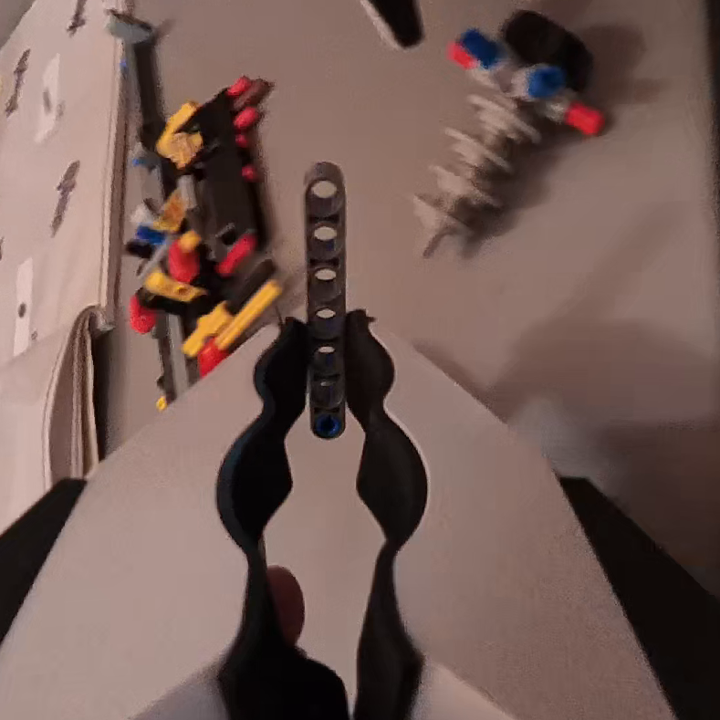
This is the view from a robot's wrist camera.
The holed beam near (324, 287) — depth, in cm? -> In this image, the depth of the holed beam near (324, 287) is roughly 13.9 cm.
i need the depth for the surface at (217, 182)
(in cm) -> Relative to the camera, the surface at (217, 182) sits at a depth of 25.9 cm.
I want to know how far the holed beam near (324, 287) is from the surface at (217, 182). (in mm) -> Taking depth into account, the holed beam near (324, 287) and the surface at (217, 182) are 136 mm apart.
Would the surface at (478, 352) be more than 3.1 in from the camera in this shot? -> Yes.
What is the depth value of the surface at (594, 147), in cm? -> The distance from the camera to the surface at (594, 147) is 16.6 cm.
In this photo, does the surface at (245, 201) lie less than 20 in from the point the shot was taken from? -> Yes.
